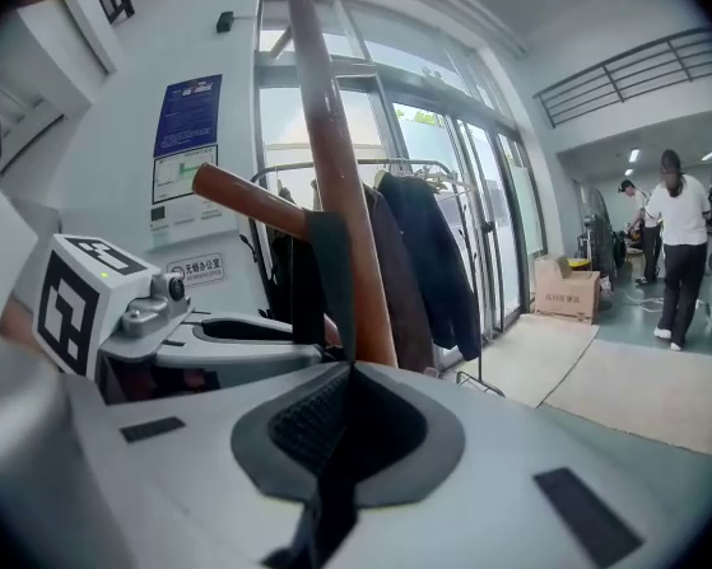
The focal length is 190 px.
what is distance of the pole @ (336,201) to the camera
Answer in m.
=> 0.128
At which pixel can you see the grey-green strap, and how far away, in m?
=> (331,284), 0.113 m
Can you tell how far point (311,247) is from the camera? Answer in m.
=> 0.129
